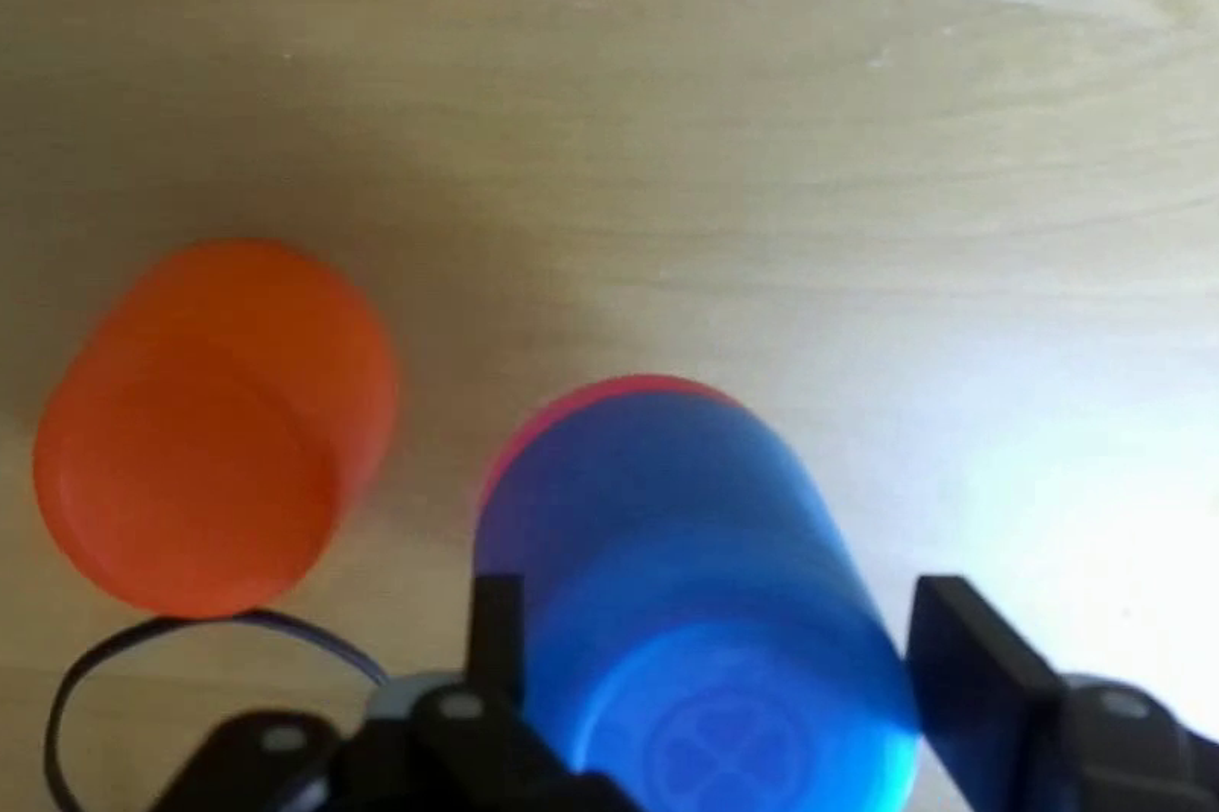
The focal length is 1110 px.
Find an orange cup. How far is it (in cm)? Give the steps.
Position in the image: (213, 438)
Edges: (88, 343), (343, 513)
Apparent size = √((343 − 88)² + (513 − 343)²) = 306 px
True size ≈ 5.7 cm
Depth = focal length × true size ÷ apparent size = 1110 × 5.7 ÷ 306 = 20.7 cm
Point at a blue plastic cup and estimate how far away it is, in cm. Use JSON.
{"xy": [719, 689], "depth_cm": 15.1}
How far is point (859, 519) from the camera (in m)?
0.31
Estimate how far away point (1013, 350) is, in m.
0.30
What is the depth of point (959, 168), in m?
0.28
